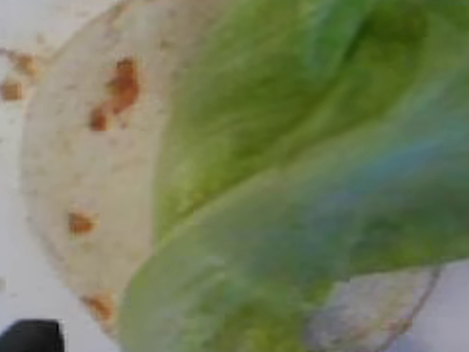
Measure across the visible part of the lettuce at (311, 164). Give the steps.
Real span ~ 6.3 cm
Edges: (188, 72), (442, 263)
Apparent span = sqrt((442 - 188)**2 + (263 - 72)**2) = 318 px
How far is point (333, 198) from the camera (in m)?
0.168
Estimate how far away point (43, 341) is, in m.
0.110
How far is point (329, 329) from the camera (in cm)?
20.2
